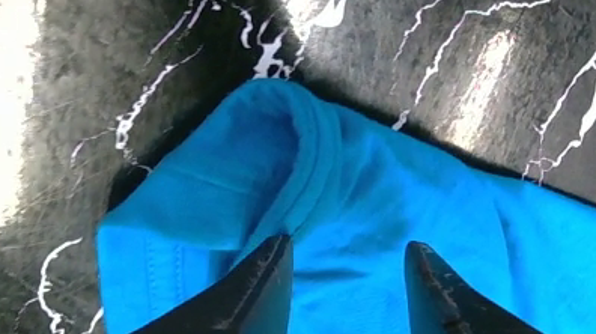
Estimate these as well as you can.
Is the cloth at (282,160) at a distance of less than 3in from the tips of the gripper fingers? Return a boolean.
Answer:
True
